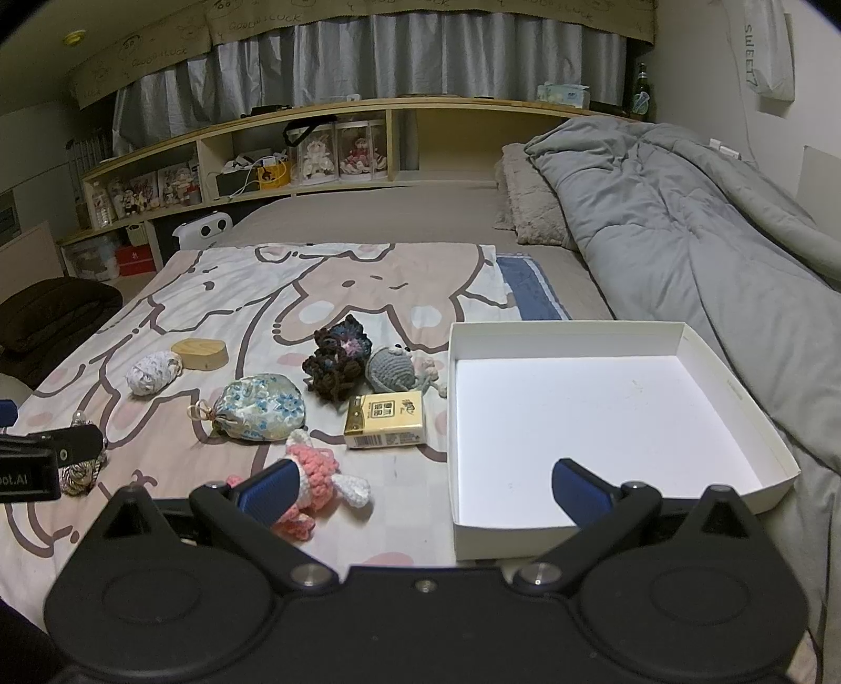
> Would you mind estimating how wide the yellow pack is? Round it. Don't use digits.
seven centimetres
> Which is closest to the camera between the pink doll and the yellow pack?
the pink doll
